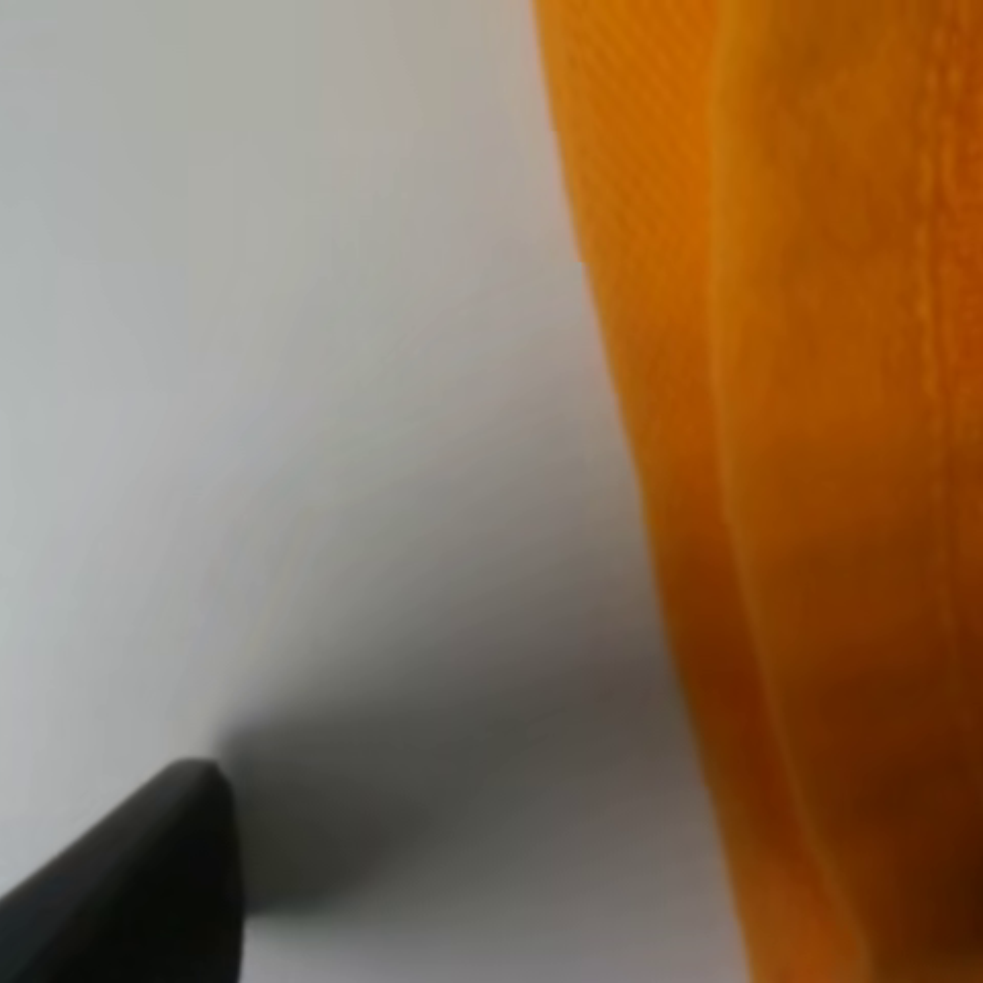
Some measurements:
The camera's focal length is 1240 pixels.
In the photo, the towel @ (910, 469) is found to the right of the gripper.
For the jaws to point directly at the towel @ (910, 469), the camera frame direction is up.
